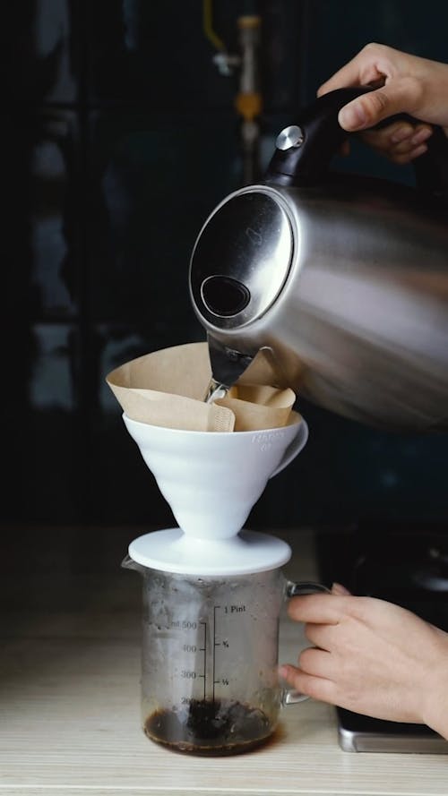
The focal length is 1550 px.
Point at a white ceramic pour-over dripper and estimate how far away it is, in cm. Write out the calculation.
Position in the image: (212, 491)
Edges: (160, 568), (293, 412)
Apparent size = √((293 - 160)² + (568 - 412)²) = 205 px
Physical size ≈ 13.2 cm
Distance = focal length × physical size / apparent size = 1550 × 13.2 / 205 = 99.8 cm
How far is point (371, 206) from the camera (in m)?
1.04
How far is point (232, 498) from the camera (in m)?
1.00
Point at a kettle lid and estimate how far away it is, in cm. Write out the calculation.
Position in the image: (242, 257)
Edges: (217, 327), (267, 187)
Apparent size = √((267 - 217)² + (327 - 187)²) = 149 px
Physical size ≈ 9.6 cm
Distance = focal length × physical size / apparent size = 1550 × 9.6 / 149 = 99.9 cm
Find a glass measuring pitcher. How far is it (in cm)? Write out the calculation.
Position in the image: (212, 658)
Edges: (205, 753), (219, 576)
Apparent size = √((219 - 205)² + (753 - 576)²) = 178 px
Physical size ≈ 11.6 cm
Distance = focal length × physical size / apparent size = 1550 × 11.6 / 178 = 101.0 cm
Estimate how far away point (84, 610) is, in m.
1.24
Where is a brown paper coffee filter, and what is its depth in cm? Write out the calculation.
Position in the image: (186, 389)
Edges: (107, 377), (290, 411)
Apparent size = √((290 - 107)² + (411 - 377)²) = 186 px
Physical size ≈ 12.3 cm
Distance = focal length × physical size / apparent size = 1550 × 12.3 / 186 = 102.5 cm
